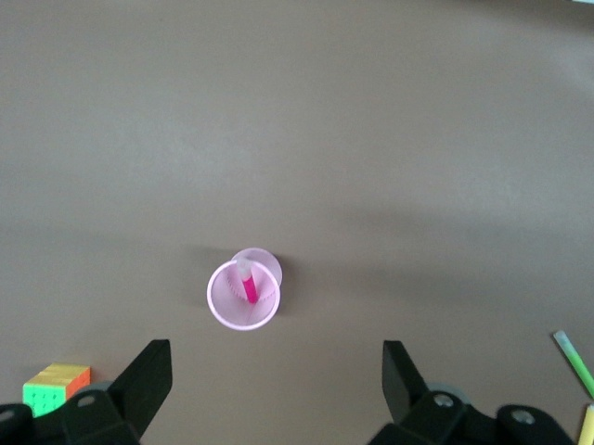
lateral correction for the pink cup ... Left.
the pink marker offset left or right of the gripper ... Left: 5 centimetres.
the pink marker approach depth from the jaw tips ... 26 centimetres.
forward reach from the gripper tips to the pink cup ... 32 centimetres.
